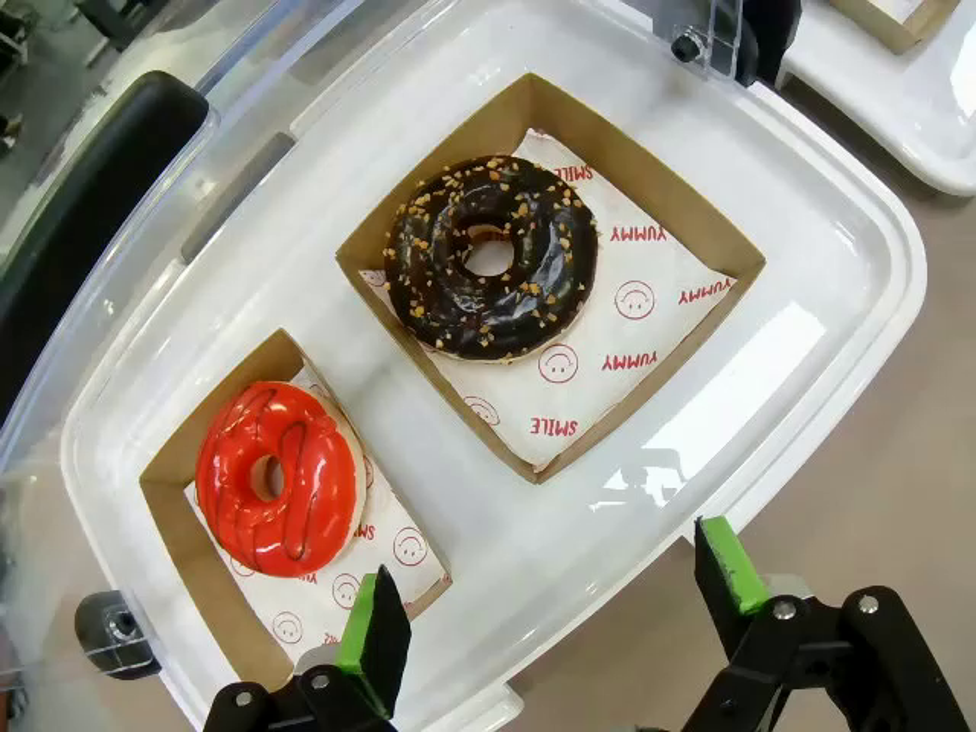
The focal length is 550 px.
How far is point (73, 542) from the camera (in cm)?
25.0
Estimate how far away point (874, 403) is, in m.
0.235
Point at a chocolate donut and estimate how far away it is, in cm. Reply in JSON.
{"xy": [465, 313], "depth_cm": 22.1}
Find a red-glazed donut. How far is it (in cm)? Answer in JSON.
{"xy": [290, 534], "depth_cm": 20.9}
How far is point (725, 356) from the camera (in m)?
0.227
